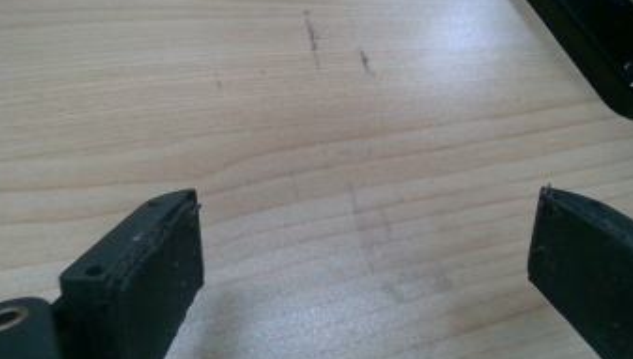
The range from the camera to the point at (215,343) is 11.4 centimetres.
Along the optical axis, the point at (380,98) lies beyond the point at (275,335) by 5.3 centimetres.
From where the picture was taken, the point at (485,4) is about 20.9 centimetres away.
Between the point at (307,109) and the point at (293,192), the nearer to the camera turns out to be the point at (293,192).
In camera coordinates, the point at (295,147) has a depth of 15.3 centimetres.
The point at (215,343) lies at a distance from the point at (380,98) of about 11.1 centimetres.
